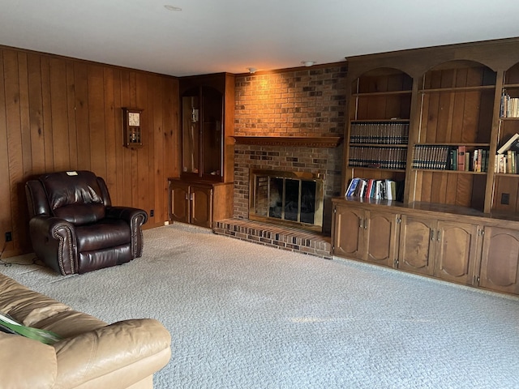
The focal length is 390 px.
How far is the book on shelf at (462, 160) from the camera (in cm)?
408.2
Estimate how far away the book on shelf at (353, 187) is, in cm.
477.0
